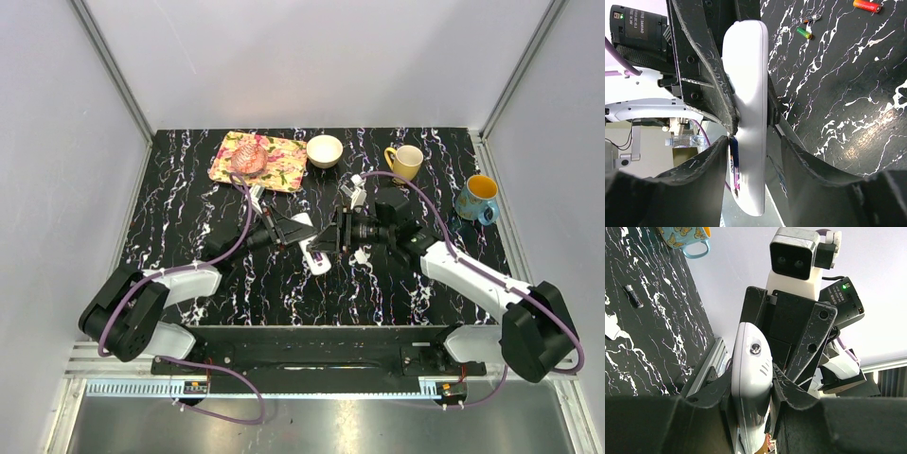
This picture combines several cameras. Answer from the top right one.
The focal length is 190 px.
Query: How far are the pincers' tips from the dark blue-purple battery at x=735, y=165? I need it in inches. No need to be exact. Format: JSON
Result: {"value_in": 1}
